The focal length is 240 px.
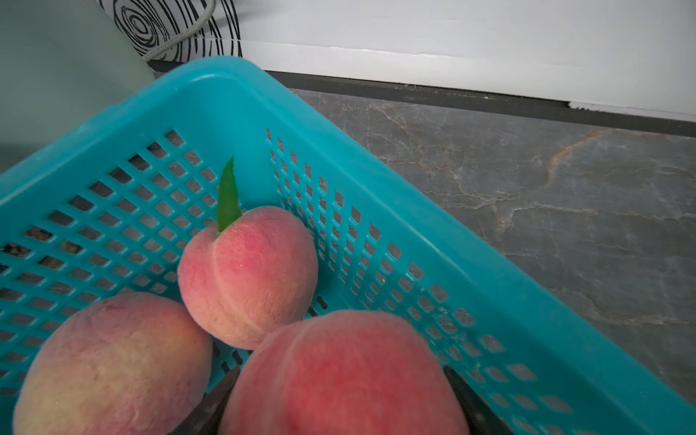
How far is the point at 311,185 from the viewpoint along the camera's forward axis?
0.399 feet

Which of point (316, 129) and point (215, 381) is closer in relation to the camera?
point (316, 129)

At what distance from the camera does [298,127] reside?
10.5 cm

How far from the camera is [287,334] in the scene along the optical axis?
0.078m

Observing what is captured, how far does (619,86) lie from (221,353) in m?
0.408

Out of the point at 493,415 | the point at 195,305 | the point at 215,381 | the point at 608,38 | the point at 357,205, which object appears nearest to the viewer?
the point at 493,415

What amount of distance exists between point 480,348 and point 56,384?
16.8 cm

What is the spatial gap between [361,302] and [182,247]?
0.128 metres

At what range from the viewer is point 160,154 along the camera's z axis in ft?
0.448

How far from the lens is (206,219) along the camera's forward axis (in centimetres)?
17.1

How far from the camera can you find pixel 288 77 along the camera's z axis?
29.5 centimetres

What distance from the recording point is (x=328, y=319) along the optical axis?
0.080 metres

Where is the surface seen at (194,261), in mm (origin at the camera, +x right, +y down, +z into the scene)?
(-74, 22, 123)

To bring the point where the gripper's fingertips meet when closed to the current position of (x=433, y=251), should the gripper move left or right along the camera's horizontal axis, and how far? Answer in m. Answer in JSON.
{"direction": "right", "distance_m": 0.030}

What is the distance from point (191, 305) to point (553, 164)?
0.278 metres

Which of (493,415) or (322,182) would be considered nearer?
(493,415)

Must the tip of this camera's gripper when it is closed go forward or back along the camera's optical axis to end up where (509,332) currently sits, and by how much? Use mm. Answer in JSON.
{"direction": "back", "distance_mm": 23}

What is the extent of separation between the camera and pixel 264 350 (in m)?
0.076

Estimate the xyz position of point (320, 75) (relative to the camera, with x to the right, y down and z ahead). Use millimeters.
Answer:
(-25, -161, 298)

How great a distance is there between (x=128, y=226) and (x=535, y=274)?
0.866 ft

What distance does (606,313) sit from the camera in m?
0.156

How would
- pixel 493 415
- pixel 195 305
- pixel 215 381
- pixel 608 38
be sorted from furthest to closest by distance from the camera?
1. pixel 608 38
2. pixel 215 381
3. pixel 195 305
4. pixel 493 415

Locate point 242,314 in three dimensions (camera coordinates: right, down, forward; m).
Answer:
(-0.049, 0.045, 0.120)

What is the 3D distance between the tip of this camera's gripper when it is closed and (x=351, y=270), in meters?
0.050

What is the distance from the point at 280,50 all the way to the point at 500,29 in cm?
23.6

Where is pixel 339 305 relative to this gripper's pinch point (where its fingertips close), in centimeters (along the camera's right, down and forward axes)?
(-0.2, 0.7, 7.5)

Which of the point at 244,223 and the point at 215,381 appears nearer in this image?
the point at 244,223
